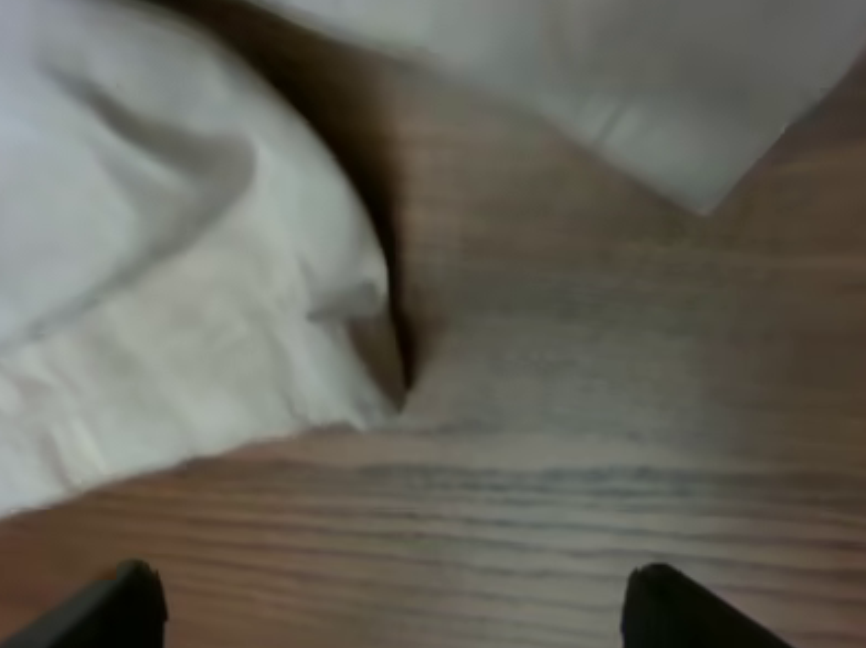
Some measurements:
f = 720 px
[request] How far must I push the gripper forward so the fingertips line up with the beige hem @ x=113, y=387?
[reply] 11.5 cm
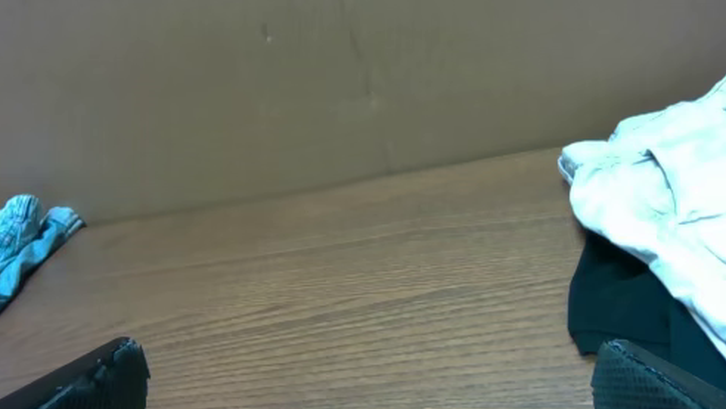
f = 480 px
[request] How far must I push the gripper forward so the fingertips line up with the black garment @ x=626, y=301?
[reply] 18.9 cm
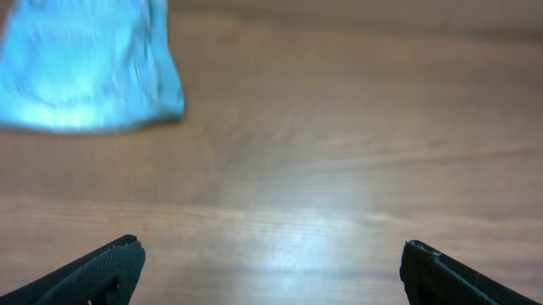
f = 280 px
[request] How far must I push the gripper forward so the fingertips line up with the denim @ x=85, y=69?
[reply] 34.1 cm
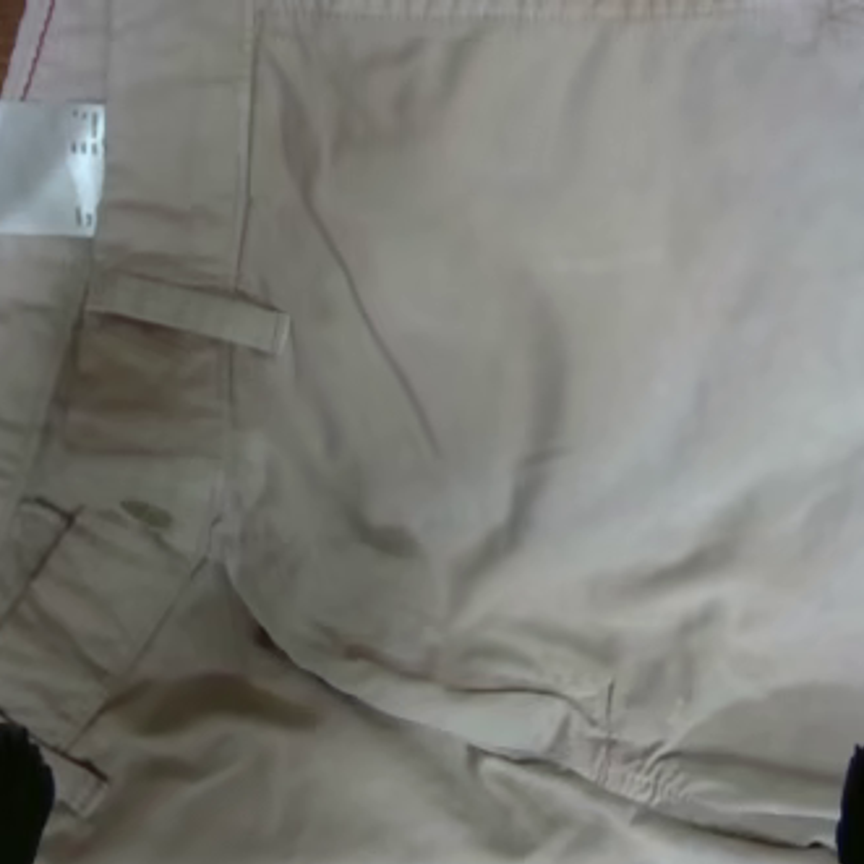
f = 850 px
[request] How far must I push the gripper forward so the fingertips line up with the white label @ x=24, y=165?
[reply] 18.4 cm
